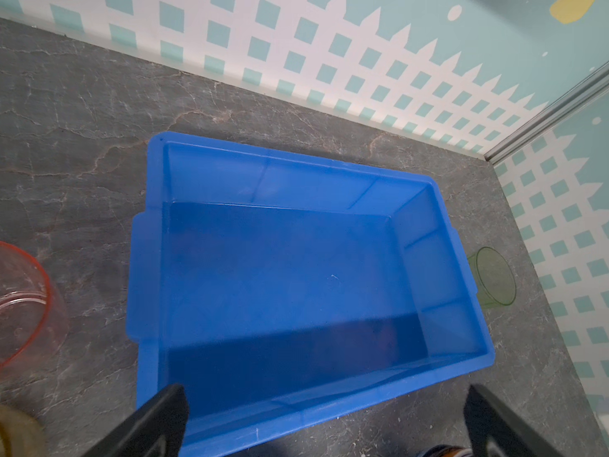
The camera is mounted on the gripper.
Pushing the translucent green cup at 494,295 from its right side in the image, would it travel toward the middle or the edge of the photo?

the middle

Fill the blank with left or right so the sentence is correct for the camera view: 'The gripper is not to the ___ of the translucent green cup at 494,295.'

right

